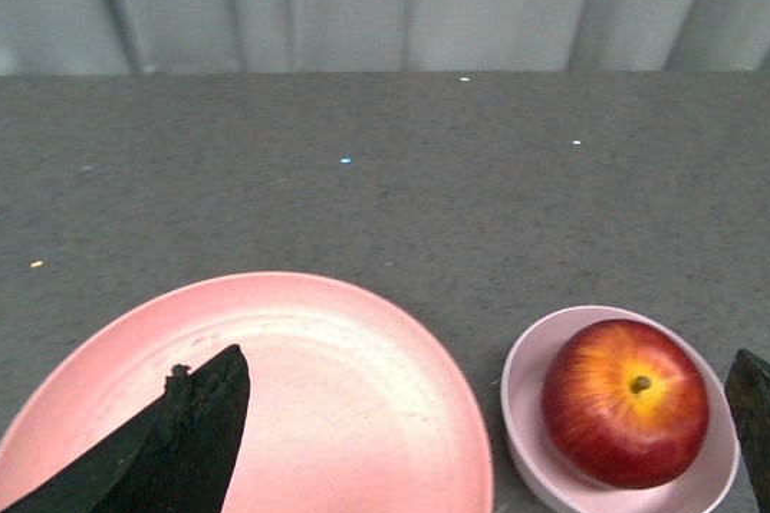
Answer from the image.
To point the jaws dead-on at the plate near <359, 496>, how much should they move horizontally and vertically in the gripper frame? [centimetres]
Shift 4.5 centimetres left and 17.3 centimetres down.

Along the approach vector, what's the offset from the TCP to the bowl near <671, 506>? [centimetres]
Approximately 10.4 centimetres.

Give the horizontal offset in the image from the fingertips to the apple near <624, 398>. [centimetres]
Maybe 7.9 centimetres right.

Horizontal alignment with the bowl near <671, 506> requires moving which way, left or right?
I'm going with right.

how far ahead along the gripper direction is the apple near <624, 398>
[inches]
4.6 inches along the approach axis.

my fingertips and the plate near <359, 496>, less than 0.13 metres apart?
No.

